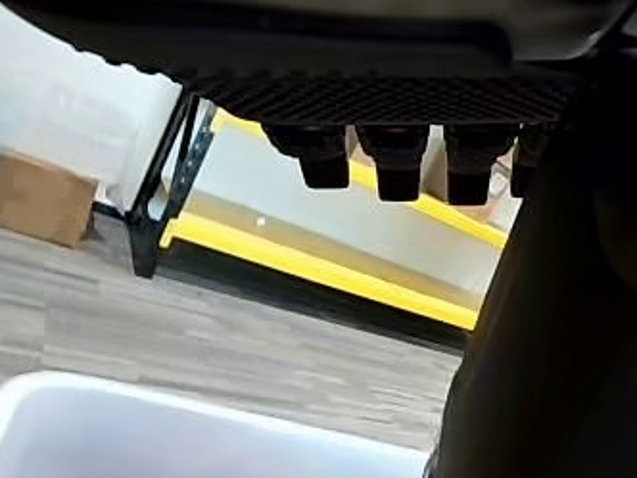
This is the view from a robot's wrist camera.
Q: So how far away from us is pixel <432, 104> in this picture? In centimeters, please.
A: ~8.0 centimeters
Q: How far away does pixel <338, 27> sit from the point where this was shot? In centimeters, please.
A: ~6.3 centimeters
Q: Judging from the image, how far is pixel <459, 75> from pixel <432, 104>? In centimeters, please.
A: ~1.3 centimeters
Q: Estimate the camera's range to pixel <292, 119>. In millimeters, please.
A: ~92 millimeters
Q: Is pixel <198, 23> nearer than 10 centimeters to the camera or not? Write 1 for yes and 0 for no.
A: 1
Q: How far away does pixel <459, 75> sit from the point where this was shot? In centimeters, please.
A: ~6.6 centimeters
